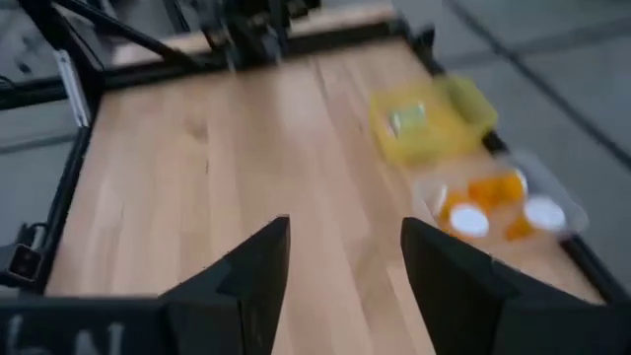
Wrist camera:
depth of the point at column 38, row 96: 0.654 m
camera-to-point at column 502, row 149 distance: 0.521 m
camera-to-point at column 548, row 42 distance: 1.754 m
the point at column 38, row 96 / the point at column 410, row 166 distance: 0.756 m
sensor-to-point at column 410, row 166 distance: 0.526 m
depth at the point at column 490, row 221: 0.457 m
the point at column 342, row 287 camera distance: 0.423 m
